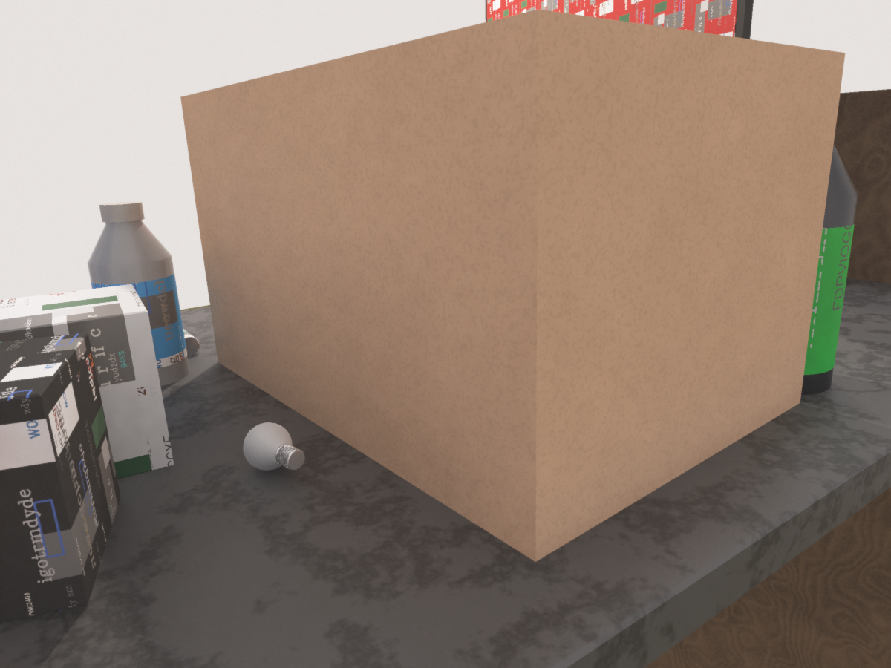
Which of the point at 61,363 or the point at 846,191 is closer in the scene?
the point at 61,363

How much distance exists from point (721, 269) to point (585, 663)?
205 millimetres

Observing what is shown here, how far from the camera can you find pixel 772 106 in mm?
334

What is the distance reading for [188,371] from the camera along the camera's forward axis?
0.542 meters

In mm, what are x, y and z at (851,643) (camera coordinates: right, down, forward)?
(560, 427, 888)

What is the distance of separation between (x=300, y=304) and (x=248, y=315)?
0.306 ft

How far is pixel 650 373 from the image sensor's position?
0.311 metres

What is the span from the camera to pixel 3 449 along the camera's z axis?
9.43 inches

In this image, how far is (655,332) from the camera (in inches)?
12.06

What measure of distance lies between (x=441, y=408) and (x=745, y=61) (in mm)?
222

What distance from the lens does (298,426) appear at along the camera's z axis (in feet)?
1.408

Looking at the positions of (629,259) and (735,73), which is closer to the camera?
(629,259)

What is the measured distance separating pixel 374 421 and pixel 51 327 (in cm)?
17.5

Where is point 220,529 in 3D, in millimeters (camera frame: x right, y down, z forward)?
(-110, 96, 315)

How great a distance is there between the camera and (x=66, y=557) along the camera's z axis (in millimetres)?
257

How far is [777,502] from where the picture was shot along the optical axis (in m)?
0.321

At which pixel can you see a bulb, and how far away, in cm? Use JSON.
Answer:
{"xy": [272, 448], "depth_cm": 35.7}

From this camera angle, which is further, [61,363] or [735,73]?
[735,73]
